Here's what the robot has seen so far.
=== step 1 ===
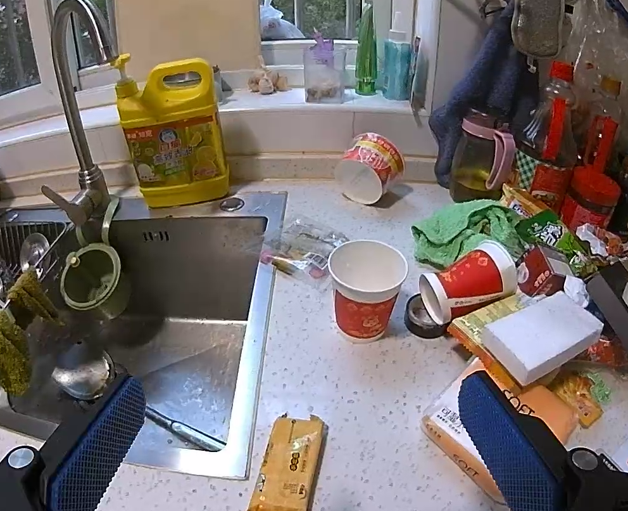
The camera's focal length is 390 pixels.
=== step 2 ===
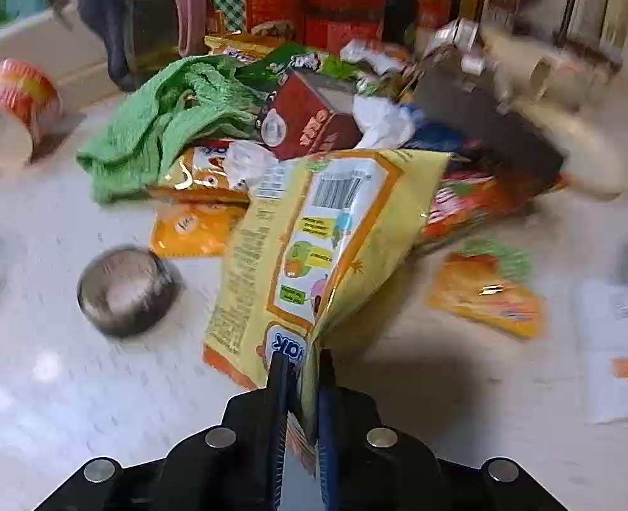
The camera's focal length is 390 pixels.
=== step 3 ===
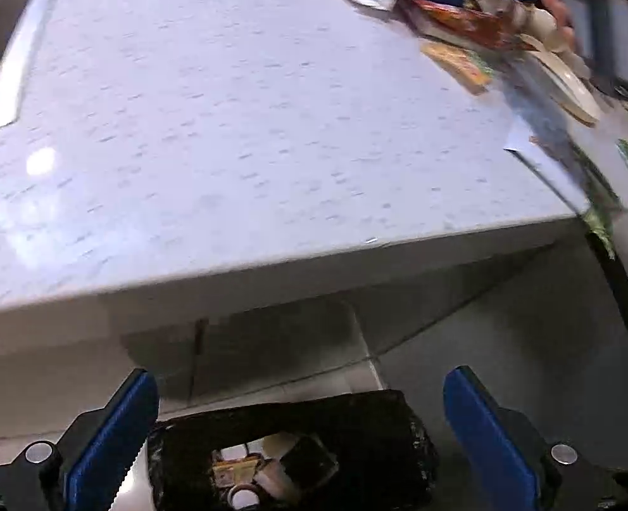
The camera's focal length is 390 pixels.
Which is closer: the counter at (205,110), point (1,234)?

Point (1,234) is in front.

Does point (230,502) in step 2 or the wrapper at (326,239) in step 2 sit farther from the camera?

My answer is the wrapper at (326,239) in step 2.

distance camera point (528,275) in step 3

50.9 centimetres.

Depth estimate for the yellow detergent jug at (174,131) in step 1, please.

It's about 50.0 centimetres away.

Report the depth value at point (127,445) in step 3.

It's roughly 8.3 centimetres from the lens.

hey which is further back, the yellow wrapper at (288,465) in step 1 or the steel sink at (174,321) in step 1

The steel sink, it's more distant.

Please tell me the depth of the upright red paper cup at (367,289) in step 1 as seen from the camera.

Depth: 32.3 centimetres.

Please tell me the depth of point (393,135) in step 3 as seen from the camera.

Point (393,135) in step 3 sits about 21.0 centimetres away.

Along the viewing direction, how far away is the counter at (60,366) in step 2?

It's roughly 16.4 centimetres from the lens.

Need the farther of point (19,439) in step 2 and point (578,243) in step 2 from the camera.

Point (578,243) in step 2, it's more distant.

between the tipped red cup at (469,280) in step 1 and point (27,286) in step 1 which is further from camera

Farther: point (27,286) in step 1

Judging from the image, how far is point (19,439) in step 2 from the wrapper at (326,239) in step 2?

About 17.5 centimetres.

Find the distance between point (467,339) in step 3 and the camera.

64.5 centimetres from the camera.

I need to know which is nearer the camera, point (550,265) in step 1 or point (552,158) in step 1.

Point (550,265) in step 1 is closest.

